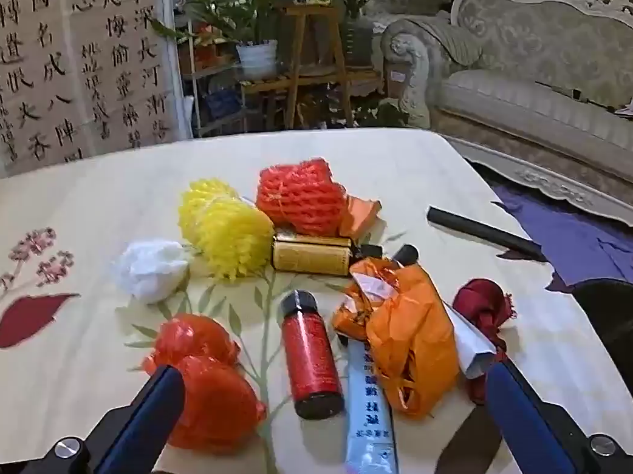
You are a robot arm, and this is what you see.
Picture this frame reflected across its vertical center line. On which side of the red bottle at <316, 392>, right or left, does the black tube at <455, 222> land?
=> left
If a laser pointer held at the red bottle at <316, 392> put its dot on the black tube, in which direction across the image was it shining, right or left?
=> right
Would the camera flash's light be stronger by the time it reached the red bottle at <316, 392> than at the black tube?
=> yes
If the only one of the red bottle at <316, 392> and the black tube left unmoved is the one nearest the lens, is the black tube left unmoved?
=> no
